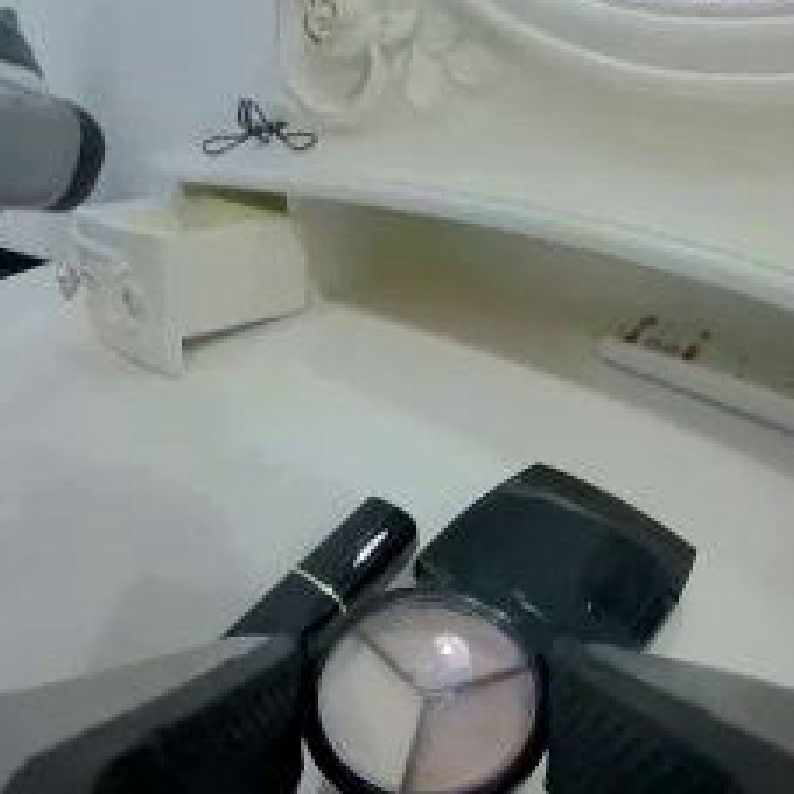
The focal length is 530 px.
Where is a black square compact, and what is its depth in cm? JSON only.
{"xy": [557, 550], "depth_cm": 15.1}
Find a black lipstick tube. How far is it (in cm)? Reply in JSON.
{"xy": [327, 564], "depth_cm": 14.5}
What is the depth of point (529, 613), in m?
0.136
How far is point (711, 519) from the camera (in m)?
0.188
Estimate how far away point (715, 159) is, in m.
0.248
